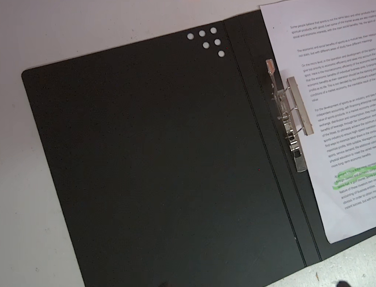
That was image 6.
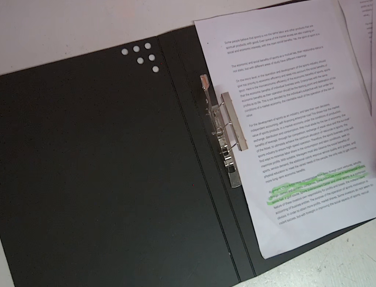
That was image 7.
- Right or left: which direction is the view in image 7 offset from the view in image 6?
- right
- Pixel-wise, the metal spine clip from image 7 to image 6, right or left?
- right
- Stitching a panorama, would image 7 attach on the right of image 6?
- yes
